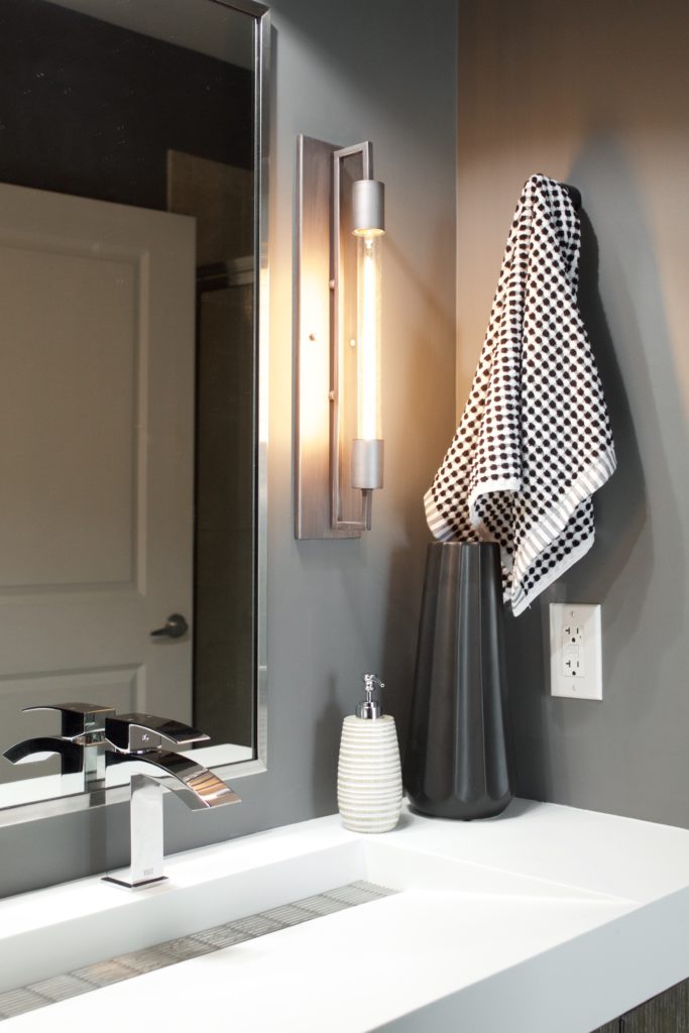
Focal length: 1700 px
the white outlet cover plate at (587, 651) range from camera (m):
2.004
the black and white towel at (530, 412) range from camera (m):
1.931
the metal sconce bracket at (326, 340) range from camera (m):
1.994
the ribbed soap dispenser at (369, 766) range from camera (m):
1.904
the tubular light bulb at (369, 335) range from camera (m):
1.969
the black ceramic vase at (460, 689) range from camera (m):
1.926
